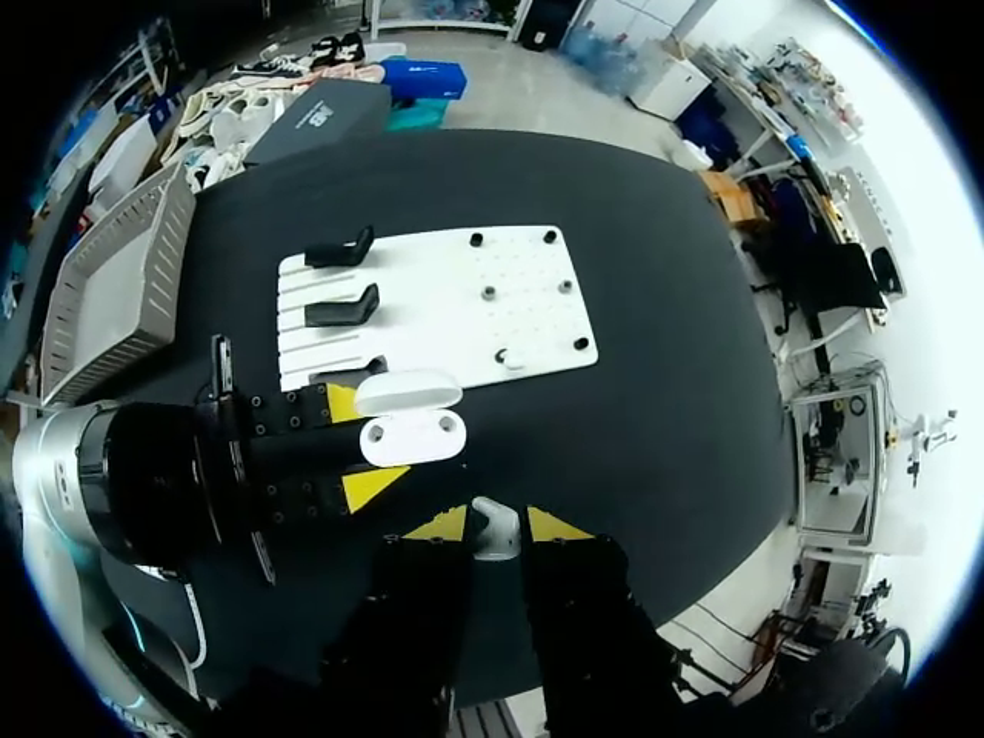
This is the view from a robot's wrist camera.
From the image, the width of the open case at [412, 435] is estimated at 3.9 centimetres.
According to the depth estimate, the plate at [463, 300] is 28.9 centimetres from the camera.
